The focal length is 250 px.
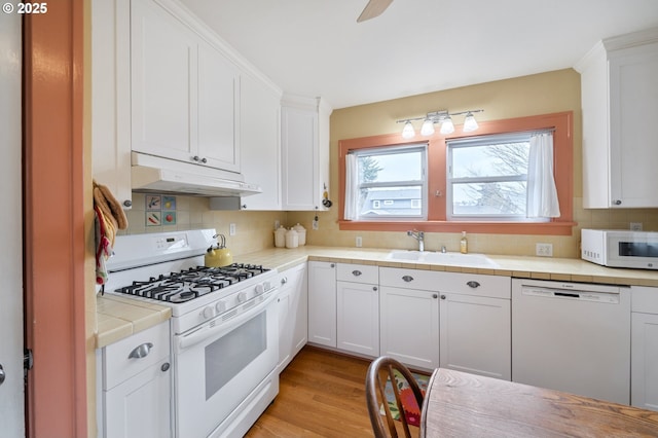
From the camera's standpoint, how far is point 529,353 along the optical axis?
1654 mm

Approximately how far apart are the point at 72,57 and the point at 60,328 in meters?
0.86

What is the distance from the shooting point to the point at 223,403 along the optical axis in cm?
130

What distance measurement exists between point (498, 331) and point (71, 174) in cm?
239

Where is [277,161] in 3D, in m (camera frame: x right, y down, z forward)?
(-0.50, -0.55, 2.40)

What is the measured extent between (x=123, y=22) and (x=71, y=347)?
1403 mm

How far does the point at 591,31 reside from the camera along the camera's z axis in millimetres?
1646

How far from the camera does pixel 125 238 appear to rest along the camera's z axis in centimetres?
138

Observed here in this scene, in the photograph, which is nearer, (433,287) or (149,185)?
(149,185)

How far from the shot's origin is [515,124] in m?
2.24

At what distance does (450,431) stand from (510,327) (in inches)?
55.3

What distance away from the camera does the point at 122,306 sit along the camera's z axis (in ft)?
3.54

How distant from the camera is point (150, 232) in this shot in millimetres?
1592

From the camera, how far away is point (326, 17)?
152 centimetres

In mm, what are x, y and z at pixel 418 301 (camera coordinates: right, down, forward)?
(702, 646, 1945)

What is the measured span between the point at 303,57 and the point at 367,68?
536mm

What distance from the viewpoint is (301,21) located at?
1547 millimetres

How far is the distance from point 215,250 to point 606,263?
2.72 metres

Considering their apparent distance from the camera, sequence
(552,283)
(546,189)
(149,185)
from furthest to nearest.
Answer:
(546,189)
(552,283)
(149,185)

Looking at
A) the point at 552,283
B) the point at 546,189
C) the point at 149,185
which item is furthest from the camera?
the point at 546,189

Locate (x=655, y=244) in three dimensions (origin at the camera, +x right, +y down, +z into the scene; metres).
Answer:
(2.06, 0.16, 1.58)

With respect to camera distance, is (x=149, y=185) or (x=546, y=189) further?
(x=546, y=189)

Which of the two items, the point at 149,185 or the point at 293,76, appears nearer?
the point at 149,185
